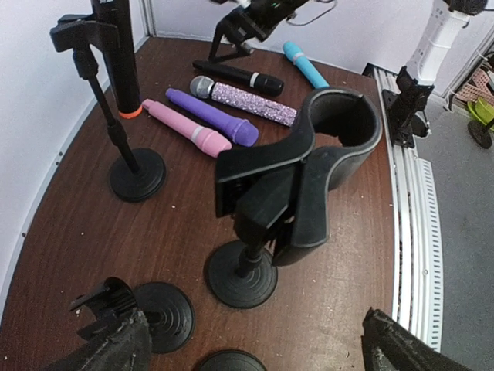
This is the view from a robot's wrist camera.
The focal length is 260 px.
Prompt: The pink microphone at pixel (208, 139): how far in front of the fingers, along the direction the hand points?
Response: Approx. 39 cm.

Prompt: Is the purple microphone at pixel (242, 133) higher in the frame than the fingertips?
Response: Yes.

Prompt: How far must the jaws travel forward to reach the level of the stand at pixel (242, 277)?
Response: Approx. 23 cm.

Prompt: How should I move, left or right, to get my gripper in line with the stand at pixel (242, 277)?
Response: Left.

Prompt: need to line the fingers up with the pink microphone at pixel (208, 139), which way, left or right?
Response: Left.

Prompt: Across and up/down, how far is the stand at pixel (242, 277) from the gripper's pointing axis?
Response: 2 cm to the left; 18 cm down.

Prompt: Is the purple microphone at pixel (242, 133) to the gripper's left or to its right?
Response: Left.

